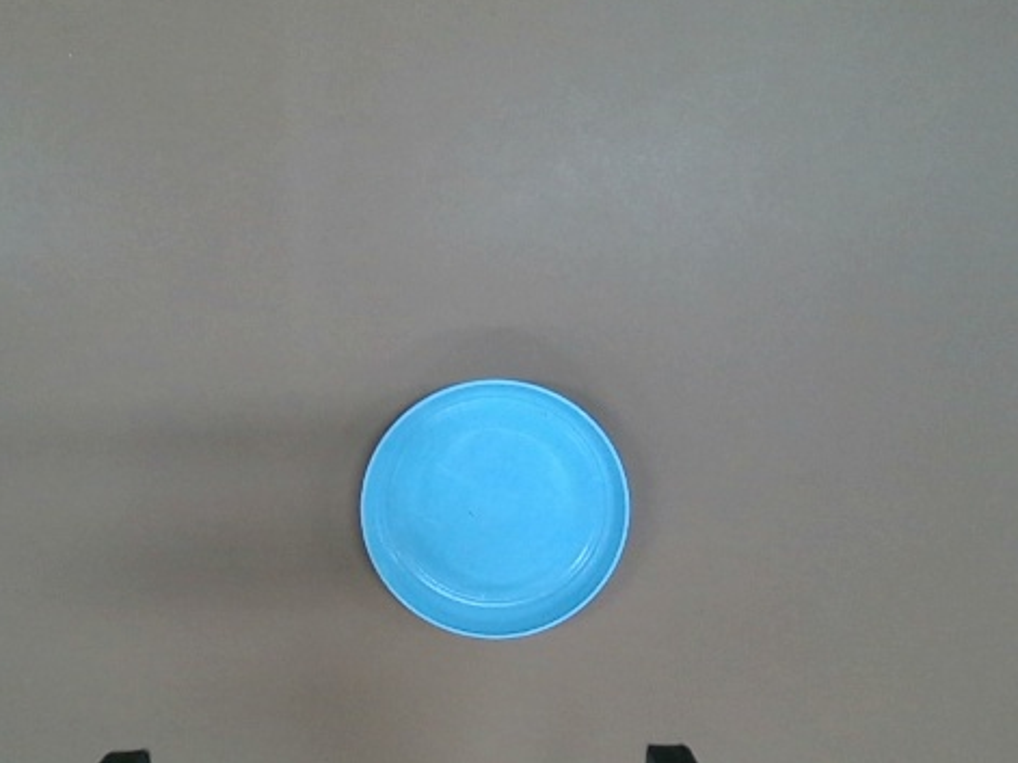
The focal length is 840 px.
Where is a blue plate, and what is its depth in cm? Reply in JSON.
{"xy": [496, 485], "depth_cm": 63.0}
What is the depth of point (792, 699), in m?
0.662
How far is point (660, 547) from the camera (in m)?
0.640
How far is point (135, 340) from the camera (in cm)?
62.2
